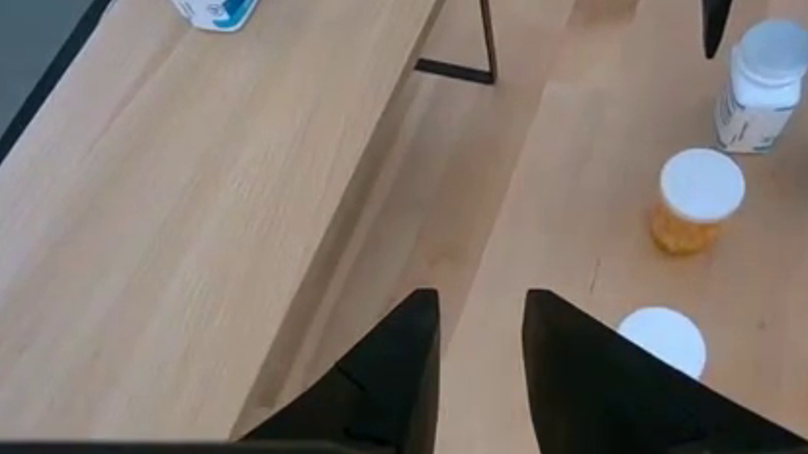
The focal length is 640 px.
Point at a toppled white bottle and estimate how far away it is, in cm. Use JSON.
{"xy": [775, 51], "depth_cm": 36.7}
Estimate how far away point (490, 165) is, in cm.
46.3
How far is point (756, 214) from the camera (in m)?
0.41
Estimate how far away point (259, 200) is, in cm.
30.2
